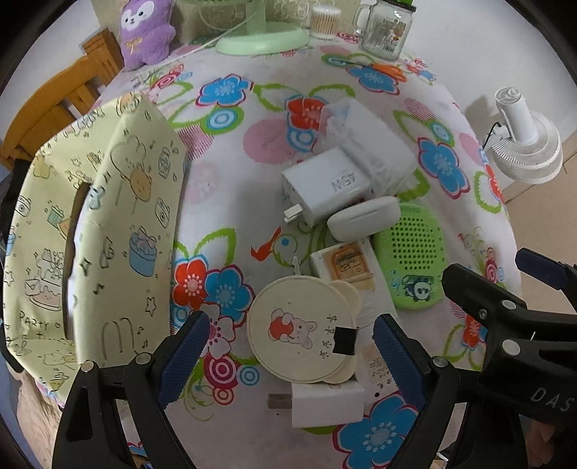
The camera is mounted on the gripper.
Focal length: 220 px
If paint floods the photo upward from the bottom, does the white charger stay clear of it longer than the round cream bear disc? yes
I want a half-size crop that excludes the part of the yellow cartoon-print bin near (108, 235). Which half do I discard, right or left? left
If a waterline drawn on the image rose steadily from its bottom edge, which of the white charger or the round cream bear disc would it reach first? the round cream bear disc
After the wrist spins the camera 360 degrees about its viewing axis, where does the yellow cartoon-print bin near (108, 235) appear, left or right? left
